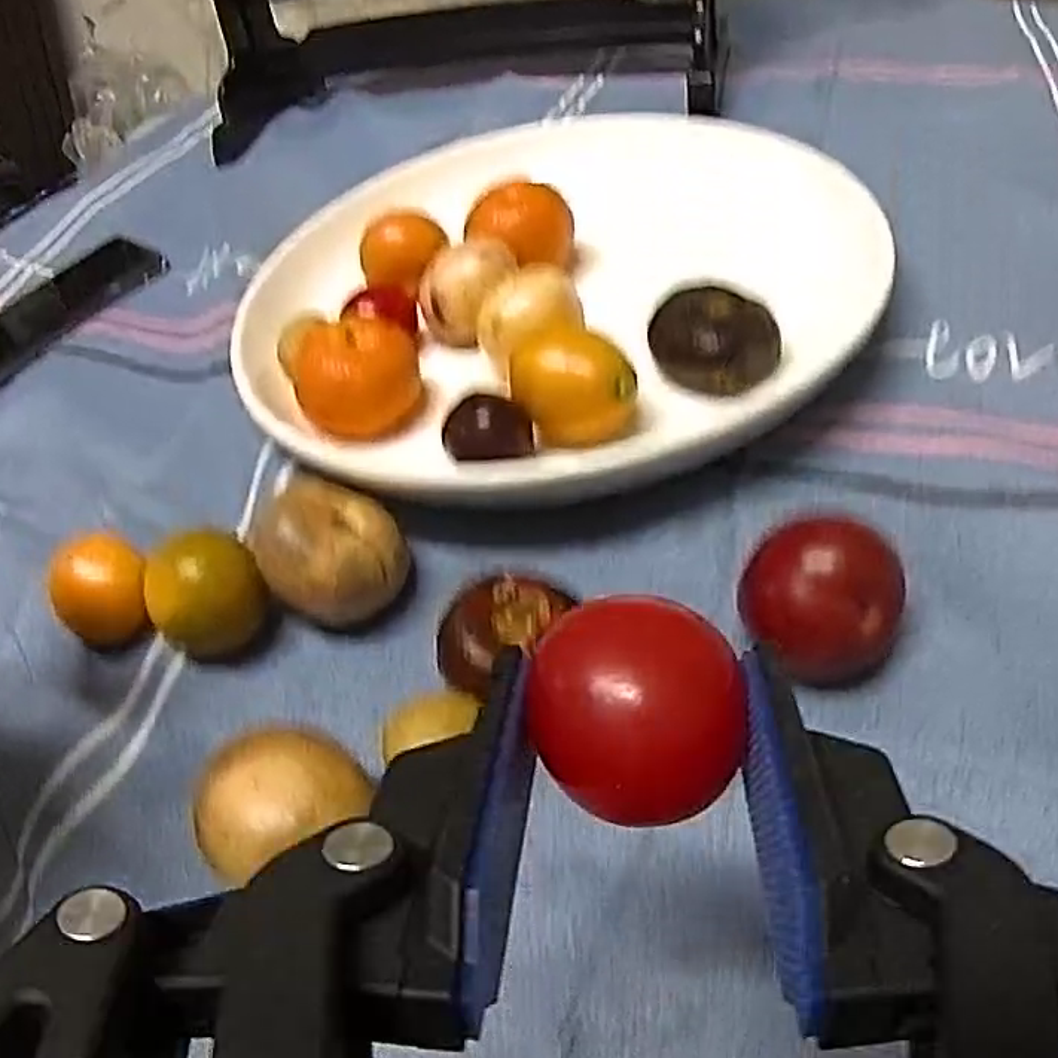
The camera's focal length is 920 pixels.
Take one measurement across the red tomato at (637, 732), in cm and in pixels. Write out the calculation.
Real span ≈ 2.9 cm
Opposite edges: (637, 595), (637, 828)
Span in the image = 828 − 595 = 233 px
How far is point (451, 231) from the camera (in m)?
0.411
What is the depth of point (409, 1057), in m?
0.158
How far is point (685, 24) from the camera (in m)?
0.545
